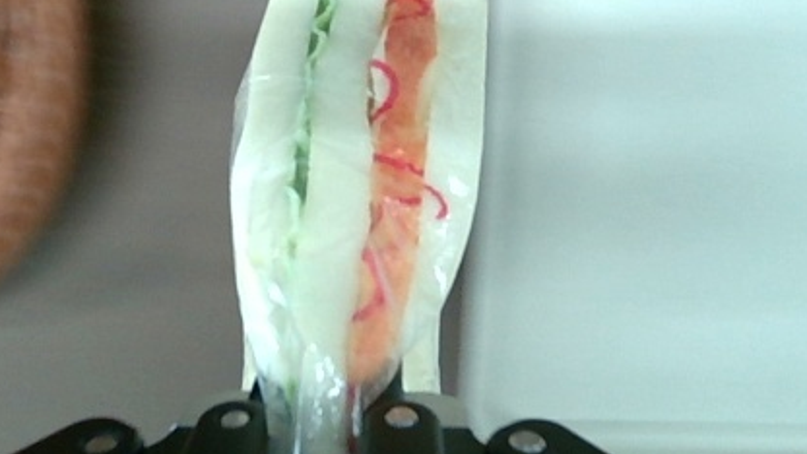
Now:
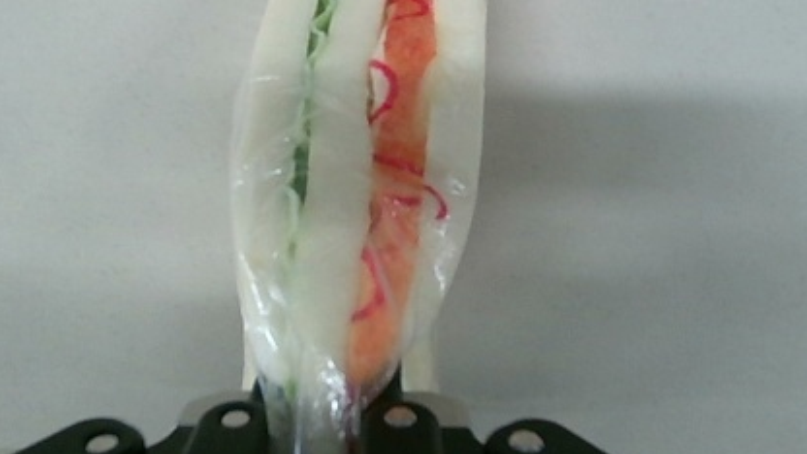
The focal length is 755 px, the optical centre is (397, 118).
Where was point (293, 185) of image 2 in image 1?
moved
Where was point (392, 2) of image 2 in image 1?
moved
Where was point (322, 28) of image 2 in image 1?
moved
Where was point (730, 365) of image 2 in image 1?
out of view
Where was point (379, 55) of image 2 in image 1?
moved
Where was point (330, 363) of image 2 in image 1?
moved
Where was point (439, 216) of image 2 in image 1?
moved
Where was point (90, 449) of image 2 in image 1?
on the gripper
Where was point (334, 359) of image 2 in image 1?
moved
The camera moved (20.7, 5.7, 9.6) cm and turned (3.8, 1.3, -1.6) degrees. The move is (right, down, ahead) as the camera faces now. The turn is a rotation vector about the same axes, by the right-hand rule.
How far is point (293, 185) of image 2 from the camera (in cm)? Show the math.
Same point in image 1: it moved, so can't triangulate
Depth by eye ~ 13.1 cm
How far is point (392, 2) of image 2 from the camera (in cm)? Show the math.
Same point in image 1: it moved, so can't triangulate
Depth by eye ~ 15.1 cm
